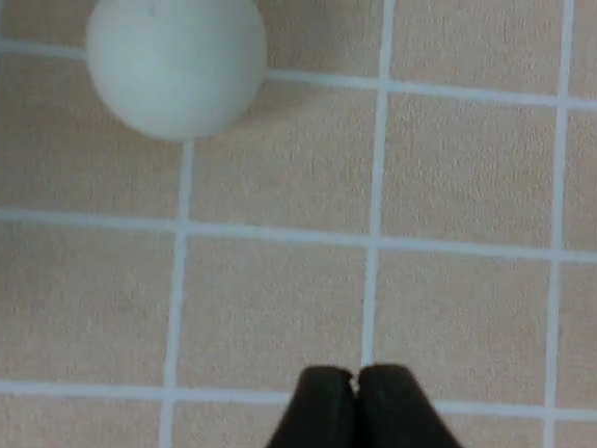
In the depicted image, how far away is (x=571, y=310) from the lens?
24.0 cm

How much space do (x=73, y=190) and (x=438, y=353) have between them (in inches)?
3.84

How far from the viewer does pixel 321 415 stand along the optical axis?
3.97 inches

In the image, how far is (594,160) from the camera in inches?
9.53

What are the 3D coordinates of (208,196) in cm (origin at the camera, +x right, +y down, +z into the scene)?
(-2.2, -0.7, 22.9)

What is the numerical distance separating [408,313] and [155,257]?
0.06 meters

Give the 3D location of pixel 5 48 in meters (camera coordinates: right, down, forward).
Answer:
(-0.069, -0.042, 0.224)

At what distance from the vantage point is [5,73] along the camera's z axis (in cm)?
22.4

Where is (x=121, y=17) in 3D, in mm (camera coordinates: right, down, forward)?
(-36, -43, 194)

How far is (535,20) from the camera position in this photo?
24.1 cm

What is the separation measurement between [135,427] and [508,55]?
131 millimetres

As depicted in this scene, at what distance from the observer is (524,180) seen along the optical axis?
0.24 m

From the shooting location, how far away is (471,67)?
23.9 cm

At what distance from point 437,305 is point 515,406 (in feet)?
0.11

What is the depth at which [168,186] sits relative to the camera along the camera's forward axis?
0.23 meters

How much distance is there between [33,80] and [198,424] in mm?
91

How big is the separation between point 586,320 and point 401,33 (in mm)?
87

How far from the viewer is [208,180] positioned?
229 millimetres
